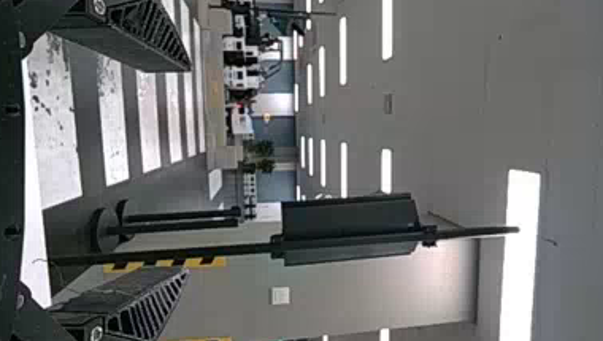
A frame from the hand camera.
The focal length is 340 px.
Which of the spot at pixel (348, 92) or the spot at pixel (94, 108) is the shorter distance from the camera? Tell me briefly.
Answer:
That would be the spot at pixel (94, 108).
What is the distance between the camera and the spot at pixel (489, 159)? (in cm) Tell me briefly.
Answer:
I'd say 241 cm.
Estimate, in the real 3D scene, the distance from the spot at pixel (253, 214) to the spot at pixel (489, 159). (in cm) Tell me briefly.
Answer:
About 842 cm.
What's the camera depth reading for the spot at pixel (302, 53)? (in cm) Tell me briefly.
Answer:
Roughly 1006 cm.
quick q: the spot at pixel (278, 264) farther from cam than the spot at pixel (59, 284)? Answer yes or no.
Answer:
yes
Distance from the spot at pixel (348, 92) to the spot at pixel (302, 53)? (in cm) Tell me briefly.
Answer:
My estimate is 441 cm.
